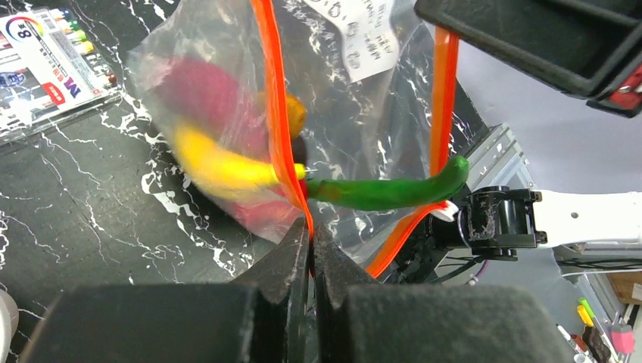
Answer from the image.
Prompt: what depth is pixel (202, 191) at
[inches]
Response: Its depth is about 13.6 inches.

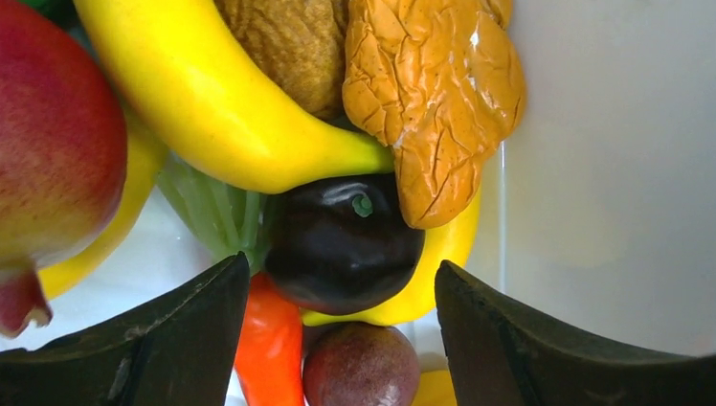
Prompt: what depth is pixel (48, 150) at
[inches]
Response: Its depth is about 3.3 inches.

